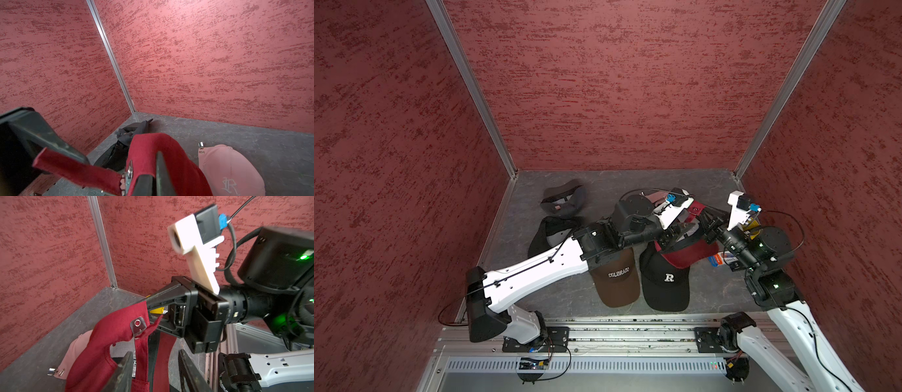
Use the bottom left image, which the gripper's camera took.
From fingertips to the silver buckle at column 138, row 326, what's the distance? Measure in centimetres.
3.8 centimetres
